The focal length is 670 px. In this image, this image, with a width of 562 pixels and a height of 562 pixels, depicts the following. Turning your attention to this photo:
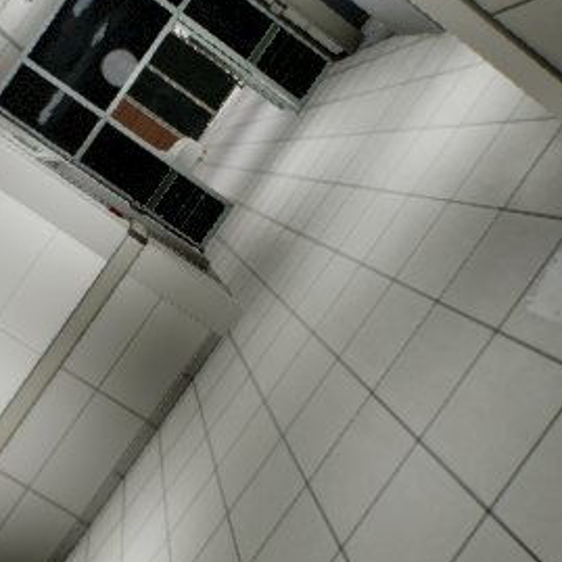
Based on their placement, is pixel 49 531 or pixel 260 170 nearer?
pixel 49 531

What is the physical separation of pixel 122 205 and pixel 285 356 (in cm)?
404

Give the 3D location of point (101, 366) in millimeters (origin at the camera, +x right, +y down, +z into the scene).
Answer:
(-1497, 688, 5441)

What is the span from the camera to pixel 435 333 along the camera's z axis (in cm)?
296

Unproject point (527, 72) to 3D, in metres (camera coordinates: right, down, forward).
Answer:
(1.00, -0.87, 2.82)

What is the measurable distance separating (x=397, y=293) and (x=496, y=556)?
158 cm

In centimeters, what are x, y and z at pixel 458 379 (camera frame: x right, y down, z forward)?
(65, 35, 265)

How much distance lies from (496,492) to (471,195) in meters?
1.65

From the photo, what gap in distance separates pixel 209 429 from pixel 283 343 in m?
0.80

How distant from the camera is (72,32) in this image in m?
7.89

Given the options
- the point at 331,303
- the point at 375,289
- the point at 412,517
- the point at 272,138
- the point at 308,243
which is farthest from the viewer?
the point at 272,138

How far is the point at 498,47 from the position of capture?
9.06 feet

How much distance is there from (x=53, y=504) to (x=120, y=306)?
1.76m

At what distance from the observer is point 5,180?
196 inches

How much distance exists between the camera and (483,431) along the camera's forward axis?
2372mm

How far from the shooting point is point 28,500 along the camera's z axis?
552 centimetres

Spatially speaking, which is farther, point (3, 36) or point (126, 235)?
point (3, 36)

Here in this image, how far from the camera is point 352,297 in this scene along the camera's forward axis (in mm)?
3892

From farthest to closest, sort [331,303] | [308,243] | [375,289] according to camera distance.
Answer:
[308,243], [331,303], [375,289]

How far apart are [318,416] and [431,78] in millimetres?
2833

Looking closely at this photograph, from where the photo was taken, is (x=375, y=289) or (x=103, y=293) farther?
(x=103, y=293)

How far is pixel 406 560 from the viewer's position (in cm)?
233

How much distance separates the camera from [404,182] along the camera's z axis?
4234 mm
